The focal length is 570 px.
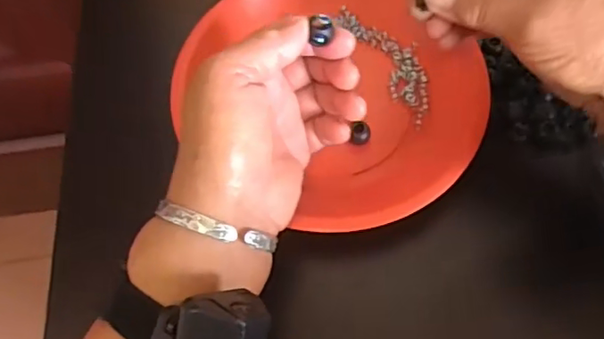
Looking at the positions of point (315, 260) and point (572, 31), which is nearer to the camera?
point (572, 31)

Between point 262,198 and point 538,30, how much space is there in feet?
0.498

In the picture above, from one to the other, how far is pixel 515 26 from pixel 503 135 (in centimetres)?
12.5

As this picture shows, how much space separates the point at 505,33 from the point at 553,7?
0.024 meters

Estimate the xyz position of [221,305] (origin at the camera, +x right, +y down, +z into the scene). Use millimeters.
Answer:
(-31, 53, 222)

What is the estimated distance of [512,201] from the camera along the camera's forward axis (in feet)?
1.254

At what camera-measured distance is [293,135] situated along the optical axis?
320mm

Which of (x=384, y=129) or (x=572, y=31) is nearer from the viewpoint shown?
(x=572, y=31)

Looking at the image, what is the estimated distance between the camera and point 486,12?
27.5 cm

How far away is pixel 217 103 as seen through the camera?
0.841 feet

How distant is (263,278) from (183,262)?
0.159 ft

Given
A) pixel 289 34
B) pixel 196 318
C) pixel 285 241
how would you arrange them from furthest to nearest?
pixel 285 241
pixel 289 34
pixel 196 318

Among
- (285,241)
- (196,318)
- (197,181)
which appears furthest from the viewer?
(285,241)

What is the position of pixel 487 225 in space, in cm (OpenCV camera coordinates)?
(13.1, 3.9, 38.7)

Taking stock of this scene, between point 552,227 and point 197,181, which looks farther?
point 552,227

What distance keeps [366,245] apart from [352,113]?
11.3 centimetres

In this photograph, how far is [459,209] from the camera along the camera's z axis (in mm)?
389

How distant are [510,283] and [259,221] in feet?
0.674

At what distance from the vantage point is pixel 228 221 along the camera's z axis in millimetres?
259

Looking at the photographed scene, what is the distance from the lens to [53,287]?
348 mm

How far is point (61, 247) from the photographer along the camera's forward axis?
0.358 m

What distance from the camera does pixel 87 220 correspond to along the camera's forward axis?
1.240 feet

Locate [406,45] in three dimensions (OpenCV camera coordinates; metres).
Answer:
(0.073, -0.086, 0.391)
